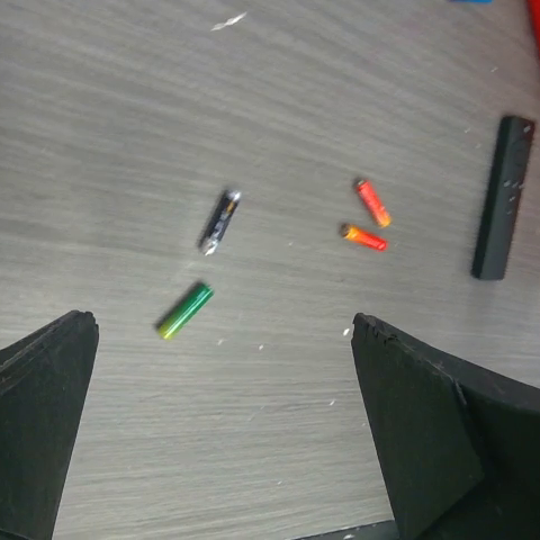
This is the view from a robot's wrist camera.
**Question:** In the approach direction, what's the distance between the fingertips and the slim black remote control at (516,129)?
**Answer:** 10.3 inches

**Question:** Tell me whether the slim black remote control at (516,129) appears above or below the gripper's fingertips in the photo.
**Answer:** above

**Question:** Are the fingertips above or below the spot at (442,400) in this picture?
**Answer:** above

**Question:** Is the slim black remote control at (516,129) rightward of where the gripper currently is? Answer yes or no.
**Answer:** yes

